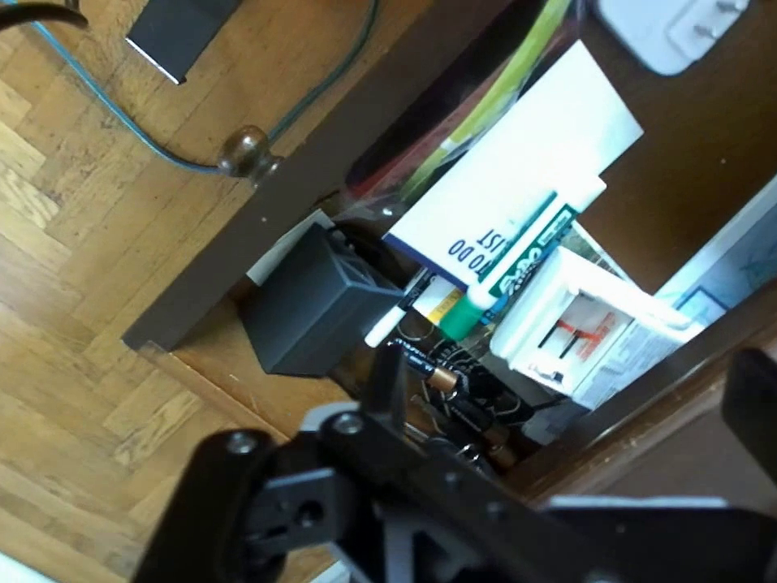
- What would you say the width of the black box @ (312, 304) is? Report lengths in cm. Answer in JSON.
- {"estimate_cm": 8.2}
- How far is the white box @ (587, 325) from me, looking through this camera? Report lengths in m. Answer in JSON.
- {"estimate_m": 0.322}
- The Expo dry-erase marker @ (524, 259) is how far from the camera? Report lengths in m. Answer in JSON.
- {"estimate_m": 0.318}
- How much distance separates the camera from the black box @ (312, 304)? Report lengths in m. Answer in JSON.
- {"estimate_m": 0.307}
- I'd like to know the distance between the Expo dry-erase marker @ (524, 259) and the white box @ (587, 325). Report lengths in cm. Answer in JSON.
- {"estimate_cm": 4.9}
